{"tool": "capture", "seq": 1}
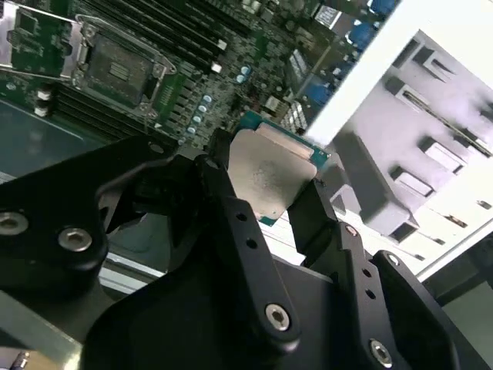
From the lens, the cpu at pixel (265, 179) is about 0.145 meters away.
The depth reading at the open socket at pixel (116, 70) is 0.311 meters.
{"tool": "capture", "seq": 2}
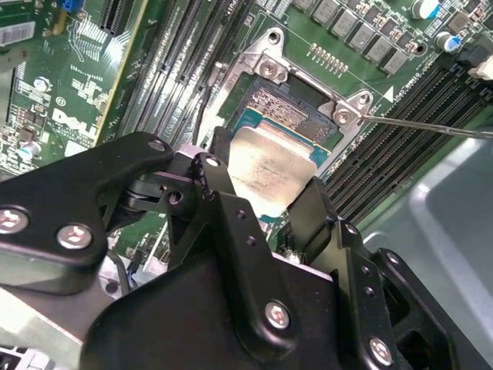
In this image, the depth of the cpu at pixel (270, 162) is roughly 0.142 meters.
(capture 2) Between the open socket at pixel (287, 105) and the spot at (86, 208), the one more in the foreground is the spot at (86, 208).
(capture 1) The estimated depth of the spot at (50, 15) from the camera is 0.288 meters.
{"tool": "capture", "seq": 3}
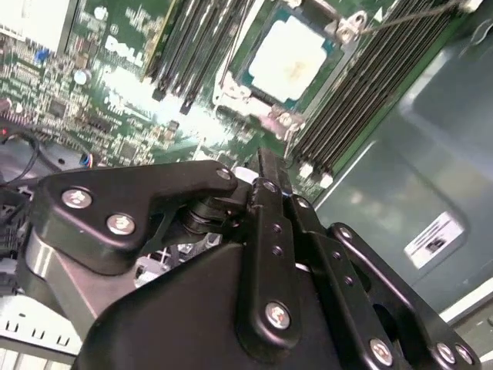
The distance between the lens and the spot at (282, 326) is 0.061 meters.
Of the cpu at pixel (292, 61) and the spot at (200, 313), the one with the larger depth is the cpu at pixel (292, 61).
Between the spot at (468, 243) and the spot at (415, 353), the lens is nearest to the spot at (415, 353).
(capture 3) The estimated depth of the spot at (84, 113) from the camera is 0.231 meters.
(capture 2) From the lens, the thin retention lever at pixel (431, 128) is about 0.119 meters away.
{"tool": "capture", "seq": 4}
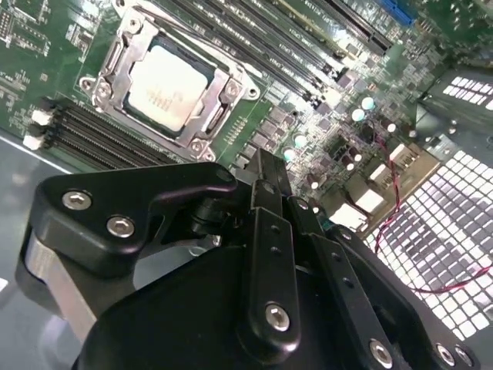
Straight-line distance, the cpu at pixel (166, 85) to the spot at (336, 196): 0.142 meters.
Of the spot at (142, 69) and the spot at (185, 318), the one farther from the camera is the spot at (142, 69).
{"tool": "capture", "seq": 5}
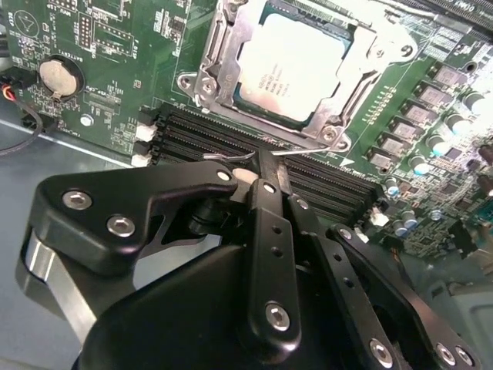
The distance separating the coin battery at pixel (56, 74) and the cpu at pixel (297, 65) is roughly 0.129 meters.
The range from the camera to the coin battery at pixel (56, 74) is 0.164 meters.
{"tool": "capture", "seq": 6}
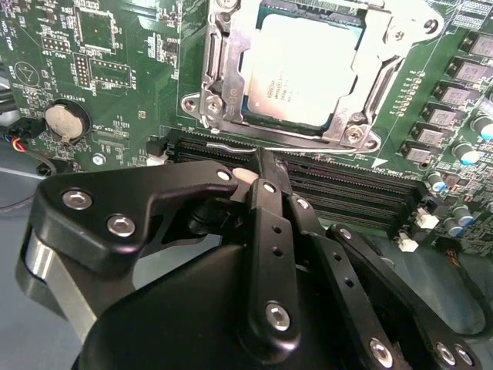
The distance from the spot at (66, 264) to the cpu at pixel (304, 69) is 0.113 meters.
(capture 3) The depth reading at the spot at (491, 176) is 0.148 meters.
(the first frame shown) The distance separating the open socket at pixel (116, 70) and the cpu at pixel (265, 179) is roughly 0.248 meters.
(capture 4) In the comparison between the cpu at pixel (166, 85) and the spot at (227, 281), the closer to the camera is the spot at (227, 281).
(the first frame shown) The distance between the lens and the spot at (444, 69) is 0.294 meters.
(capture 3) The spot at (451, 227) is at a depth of 0.155 meters.
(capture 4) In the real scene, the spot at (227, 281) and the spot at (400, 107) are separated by 0.189 meters, point to point.
